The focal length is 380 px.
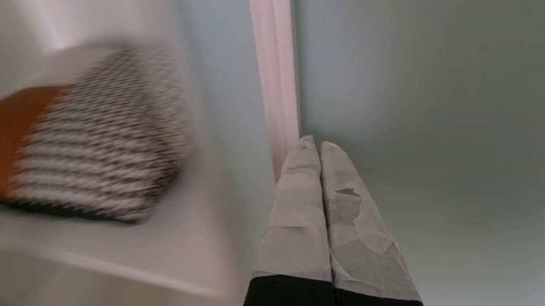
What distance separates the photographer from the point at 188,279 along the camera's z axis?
0.482 m

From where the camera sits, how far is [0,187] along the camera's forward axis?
52.3cm

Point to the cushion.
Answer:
[73, 136]

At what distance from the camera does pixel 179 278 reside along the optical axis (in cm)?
48.4

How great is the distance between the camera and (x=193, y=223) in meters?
0.535

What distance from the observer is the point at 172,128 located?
56.0cm

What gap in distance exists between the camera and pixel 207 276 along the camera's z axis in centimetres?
48.1
